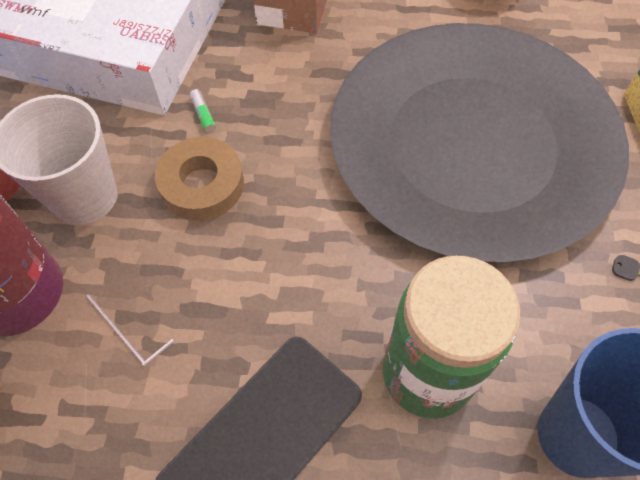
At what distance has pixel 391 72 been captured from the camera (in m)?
0.580

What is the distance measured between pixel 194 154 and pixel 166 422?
218mm

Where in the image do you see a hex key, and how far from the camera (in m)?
(123, 337), 0.472 m

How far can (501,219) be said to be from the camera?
51.3 cm

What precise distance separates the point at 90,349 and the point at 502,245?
324mm

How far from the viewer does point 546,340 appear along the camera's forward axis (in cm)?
47.2

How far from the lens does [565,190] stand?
0.523 m

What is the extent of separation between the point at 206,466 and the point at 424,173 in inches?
11.42

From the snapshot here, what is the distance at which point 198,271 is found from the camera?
0.500 m

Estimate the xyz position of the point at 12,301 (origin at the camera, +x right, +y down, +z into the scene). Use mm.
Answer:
(-214, 43, 439)

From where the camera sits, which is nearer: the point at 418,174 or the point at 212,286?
the point at 212,286

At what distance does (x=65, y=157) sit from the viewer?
0.524 m

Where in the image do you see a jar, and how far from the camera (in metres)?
(449,335), 0.336 metres

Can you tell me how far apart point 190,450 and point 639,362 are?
29.4cm

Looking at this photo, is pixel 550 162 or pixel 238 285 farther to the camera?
pixel 550 162

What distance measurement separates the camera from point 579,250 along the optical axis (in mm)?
507

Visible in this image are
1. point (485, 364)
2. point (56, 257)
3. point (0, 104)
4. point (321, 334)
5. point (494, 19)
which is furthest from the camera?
point (494, 19)

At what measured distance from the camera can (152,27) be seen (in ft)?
1.795

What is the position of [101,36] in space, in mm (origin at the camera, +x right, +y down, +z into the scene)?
(-188, -175, 542)
